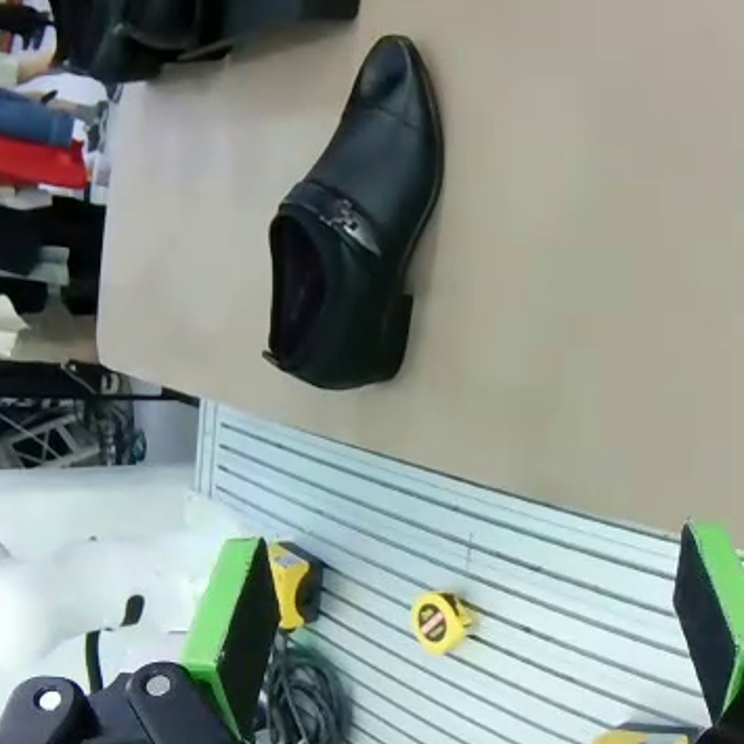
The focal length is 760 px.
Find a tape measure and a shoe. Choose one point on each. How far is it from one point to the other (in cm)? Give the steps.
Tape measure: pixel (443, 619), depth ≈ 70.6 cm
Shoe: pixel (344, 231), depth ≈ 52.6 cm
Offset in the image plane ≈ 35.5 cm
Depth offset = 70.6 - 52.6 = 18.0 cm
Straight-line distance = sqrt(offset in the image plane^2 + depth offset^2) = sqrt(35.5^2 + 18.0^2) = 39.8 cm
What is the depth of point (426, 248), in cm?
57.1
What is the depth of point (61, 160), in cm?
173.0
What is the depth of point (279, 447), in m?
0.92
